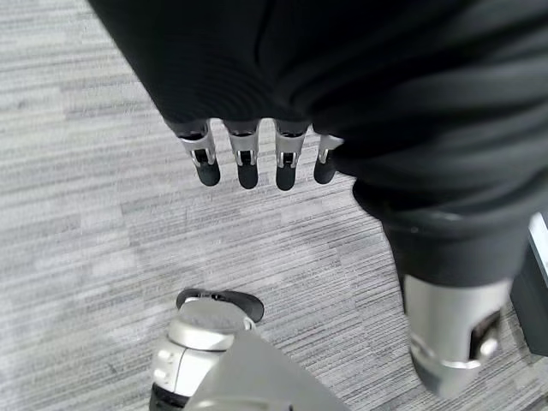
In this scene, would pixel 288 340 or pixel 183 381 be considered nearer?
pixel 183 381

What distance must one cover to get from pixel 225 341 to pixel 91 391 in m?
0.451

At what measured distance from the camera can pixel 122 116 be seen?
61.8 centimetres

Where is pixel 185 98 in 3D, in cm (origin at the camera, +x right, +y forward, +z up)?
(-3.0, 8.5, 3.9)

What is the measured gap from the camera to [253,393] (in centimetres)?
18.5

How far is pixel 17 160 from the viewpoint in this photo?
0.554 m

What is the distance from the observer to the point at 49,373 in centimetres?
49.8

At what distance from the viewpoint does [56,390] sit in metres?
0.496

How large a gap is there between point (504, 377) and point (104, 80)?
1283mm

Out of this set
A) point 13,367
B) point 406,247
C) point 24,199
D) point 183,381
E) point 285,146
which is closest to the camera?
point 406,247

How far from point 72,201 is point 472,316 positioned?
697 millimetres

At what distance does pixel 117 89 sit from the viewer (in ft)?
2.057

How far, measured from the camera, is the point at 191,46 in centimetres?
6.3

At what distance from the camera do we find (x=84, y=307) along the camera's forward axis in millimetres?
531

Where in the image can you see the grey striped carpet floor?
[78,215]

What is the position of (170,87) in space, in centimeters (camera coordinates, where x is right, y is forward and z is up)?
(-3.3, 8.0, 4.0)

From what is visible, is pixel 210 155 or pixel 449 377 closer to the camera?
pixel 449 377

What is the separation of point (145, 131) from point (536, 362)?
4.064 feet
